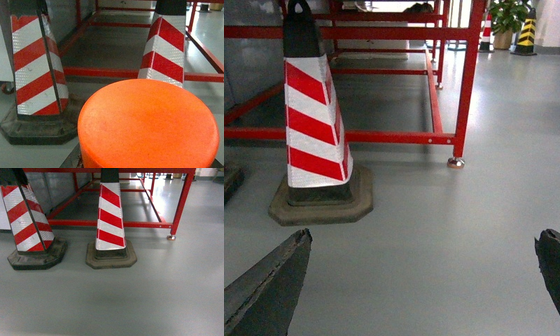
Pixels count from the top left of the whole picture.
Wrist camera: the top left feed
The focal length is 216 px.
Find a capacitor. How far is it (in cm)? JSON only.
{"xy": [149, 129], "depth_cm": 6.5}
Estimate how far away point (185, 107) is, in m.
0.07
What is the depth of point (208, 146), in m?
0.06
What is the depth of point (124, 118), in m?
0.07
